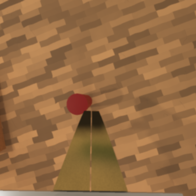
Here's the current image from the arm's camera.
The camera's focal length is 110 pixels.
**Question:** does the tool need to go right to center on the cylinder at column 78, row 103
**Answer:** No

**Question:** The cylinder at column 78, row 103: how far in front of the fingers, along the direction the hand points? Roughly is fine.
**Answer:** 1 in

